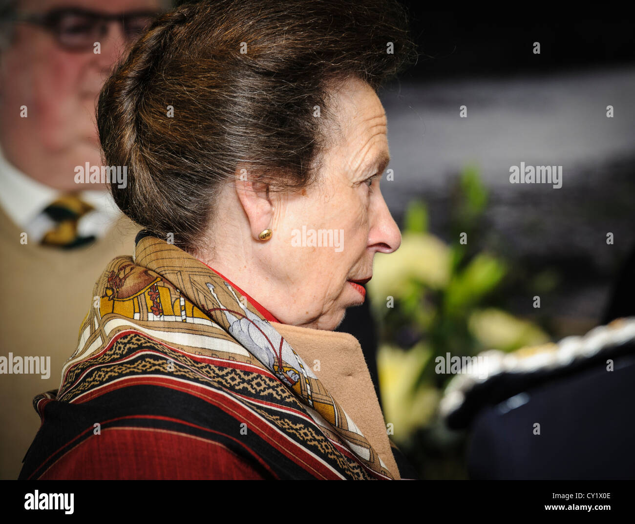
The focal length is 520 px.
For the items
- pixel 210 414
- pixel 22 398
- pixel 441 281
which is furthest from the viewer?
pixel 441 281

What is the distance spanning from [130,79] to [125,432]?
0.70 metres

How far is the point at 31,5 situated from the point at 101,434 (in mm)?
2300

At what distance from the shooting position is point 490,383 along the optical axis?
99 centimetres

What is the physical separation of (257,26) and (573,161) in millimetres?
2895

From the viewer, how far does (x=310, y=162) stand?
1.03 meters

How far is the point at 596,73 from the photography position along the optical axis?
3.22 metres

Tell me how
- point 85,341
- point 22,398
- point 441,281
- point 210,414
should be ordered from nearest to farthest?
point 210,414, point 85,341, point 22,398, point 441,281

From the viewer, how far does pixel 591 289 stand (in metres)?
3.28

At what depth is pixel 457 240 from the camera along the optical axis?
298 centimetres

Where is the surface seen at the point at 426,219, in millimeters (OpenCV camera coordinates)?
(678, -264, 3234)

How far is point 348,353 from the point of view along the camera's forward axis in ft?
3.70

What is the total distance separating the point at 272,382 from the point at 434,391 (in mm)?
2126

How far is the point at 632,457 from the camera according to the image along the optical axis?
0.77 m

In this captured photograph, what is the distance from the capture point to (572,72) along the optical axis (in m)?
3.24

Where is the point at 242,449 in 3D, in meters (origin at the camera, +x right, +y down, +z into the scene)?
(-0.12, 0.30, 0.83)

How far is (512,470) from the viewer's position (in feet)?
2.59

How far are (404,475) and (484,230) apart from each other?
2.10 metres

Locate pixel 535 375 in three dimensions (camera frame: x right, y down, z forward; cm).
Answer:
(44, 23, 104)

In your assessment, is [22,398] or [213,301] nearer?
[213,301]

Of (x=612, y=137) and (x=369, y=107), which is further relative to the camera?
(x=612, y=137)

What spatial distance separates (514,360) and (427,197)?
7.77ft

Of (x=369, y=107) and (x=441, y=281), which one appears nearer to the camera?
(x=369, y=107)
